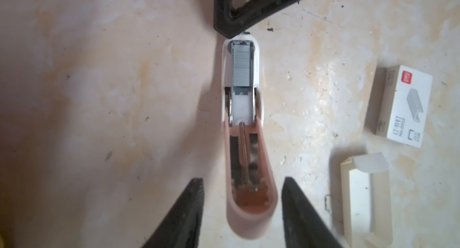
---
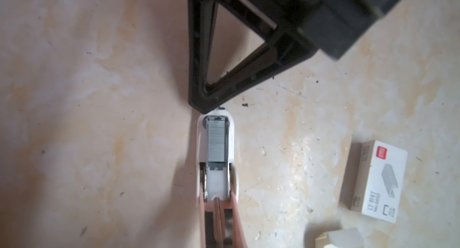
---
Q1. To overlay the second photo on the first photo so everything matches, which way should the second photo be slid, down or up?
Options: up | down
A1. up

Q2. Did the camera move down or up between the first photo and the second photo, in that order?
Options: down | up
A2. up

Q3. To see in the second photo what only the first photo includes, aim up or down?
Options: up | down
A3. down

